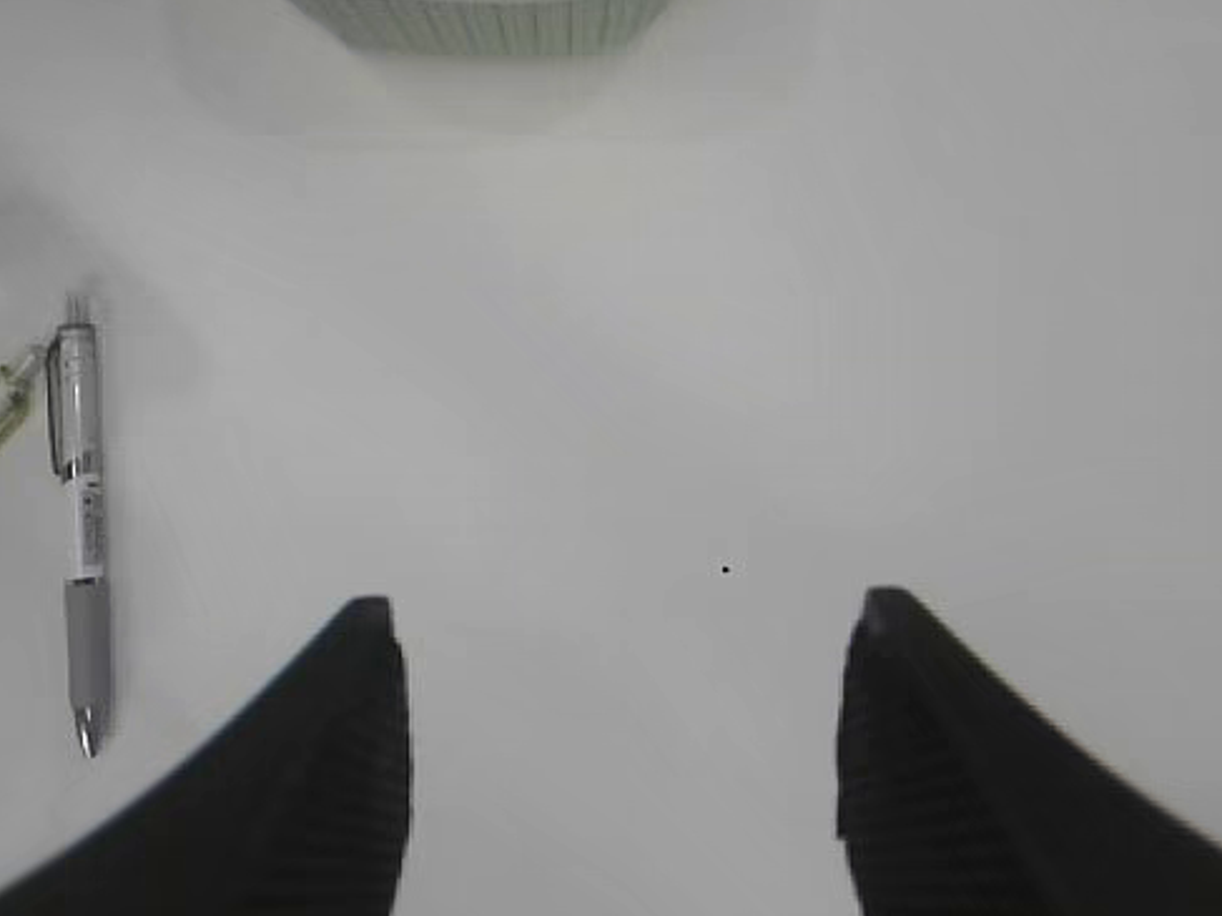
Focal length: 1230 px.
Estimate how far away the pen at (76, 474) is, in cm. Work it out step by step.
True span ≈ 15.0 cm
Opposite edges: (69, 302), (89, 756)
Span in the image = √((89 - 69)² + (756 - 302)²) = 454 px
Depth = focal length · true span / span in the image = 1230 · 15.0 / 454 = 40.6 cm
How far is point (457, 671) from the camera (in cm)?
40.8
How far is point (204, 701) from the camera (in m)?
0.407
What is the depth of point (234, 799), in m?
0.081
